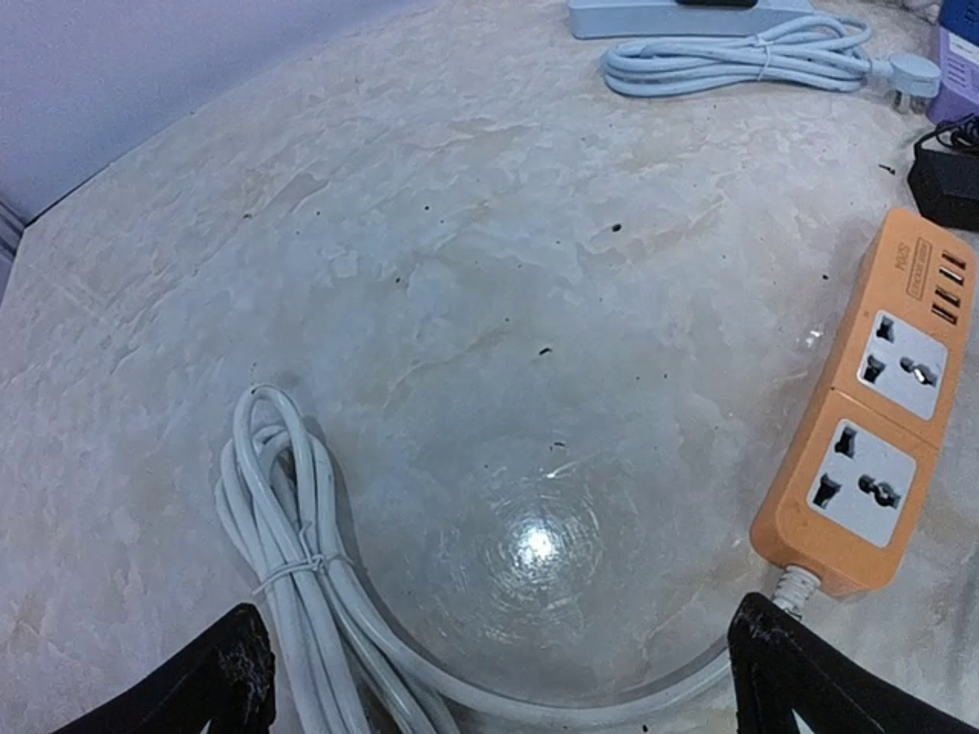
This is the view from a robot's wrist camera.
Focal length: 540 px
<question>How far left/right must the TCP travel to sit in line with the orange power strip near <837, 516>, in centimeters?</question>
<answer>Right: 10.8 cm</answer>
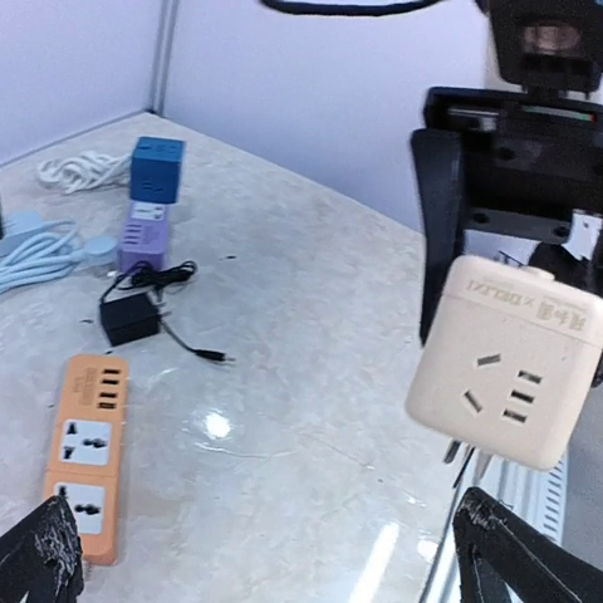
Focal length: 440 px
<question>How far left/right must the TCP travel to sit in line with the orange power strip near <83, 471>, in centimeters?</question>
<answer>Left: 11.8 cm</answer>
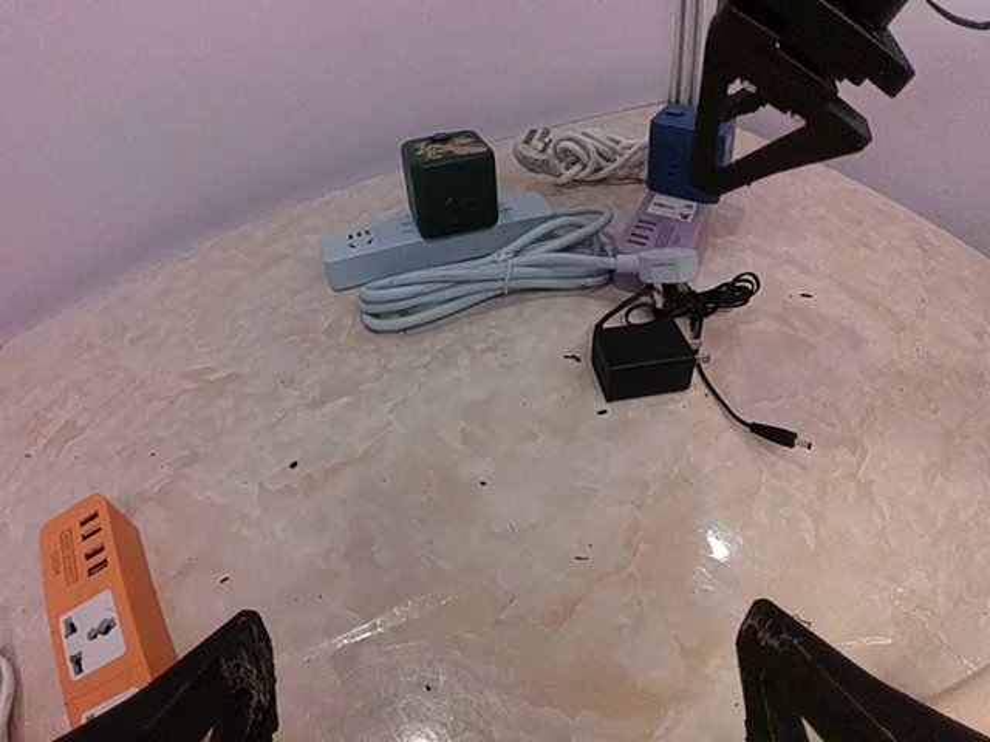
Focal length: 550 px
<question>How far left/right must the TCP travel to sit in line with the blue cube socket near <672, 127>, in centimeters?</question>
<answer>Right: 12.9 cm</answer>
